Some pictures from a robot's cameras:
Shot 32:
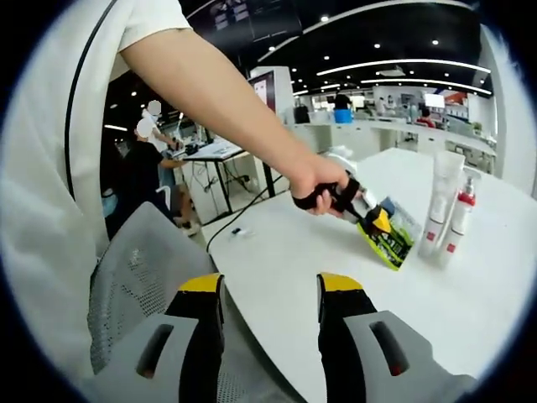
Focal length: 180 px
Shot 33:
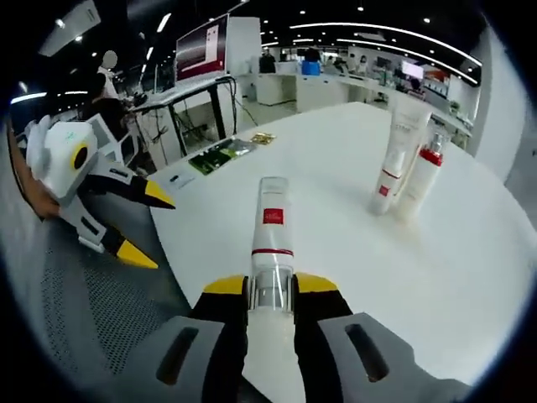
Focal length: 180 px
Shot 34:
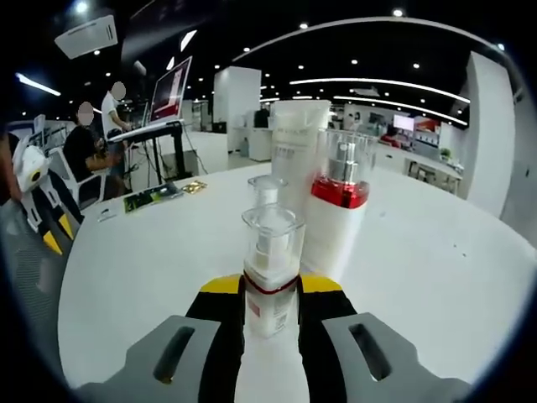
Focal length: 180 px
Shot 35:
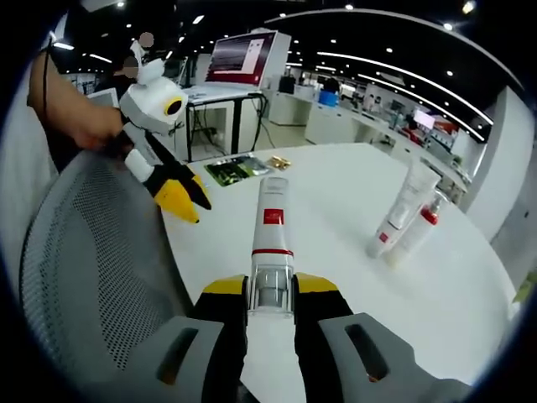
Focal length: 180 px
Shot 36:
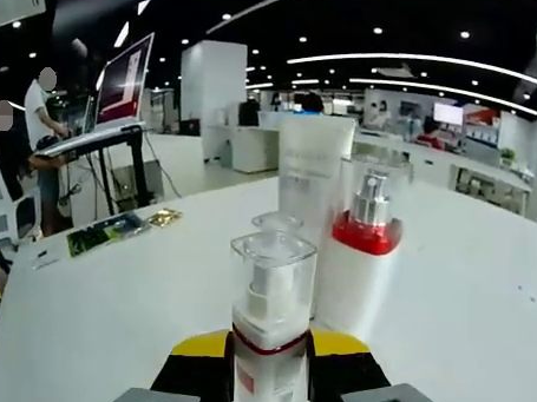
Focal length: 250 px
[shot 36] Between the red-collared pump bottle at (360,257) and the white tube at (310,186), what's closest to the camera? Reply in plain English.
That would be the red-collared pump bottle.
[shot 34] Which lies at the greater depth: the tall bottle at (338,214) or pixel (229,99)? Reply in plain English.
Pixel (229,99), I'd say.
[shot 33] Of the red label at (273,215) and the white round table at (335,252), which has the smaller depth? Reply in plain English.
The red label is nearer.
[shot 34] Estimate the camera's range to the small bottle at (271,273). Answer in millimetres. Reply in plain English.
Maybe 88 millimeters.
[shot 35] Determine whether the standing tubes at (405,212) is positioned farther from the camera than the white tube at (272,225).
yes
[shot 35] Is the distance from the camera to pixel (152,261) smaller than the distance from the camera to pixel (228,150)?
yes
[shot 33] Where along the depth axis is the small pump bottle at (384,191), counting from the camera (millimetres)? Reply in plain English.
I'd say 217 millimeters.
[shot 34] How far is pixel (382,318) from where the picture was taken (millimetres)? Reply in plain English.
Estimated at 133 millimeters.
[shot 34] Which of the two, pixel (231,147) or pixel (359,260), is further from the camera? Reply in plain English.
Pixel (231,147), by depth.
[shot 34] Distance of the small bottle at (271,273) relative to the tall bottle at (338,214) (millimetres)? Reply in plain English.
Around 56 millimeters, point to point.
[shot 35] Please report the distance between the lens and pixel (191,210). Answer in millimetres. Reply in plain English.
That's 163 millimeters.
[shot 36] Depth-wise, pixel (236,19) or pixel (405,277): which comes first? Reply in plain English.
Pixel (405,277) is nearer.
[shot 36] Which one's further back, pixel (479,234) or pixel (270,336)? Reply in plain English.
My answer is pixel (479,234).
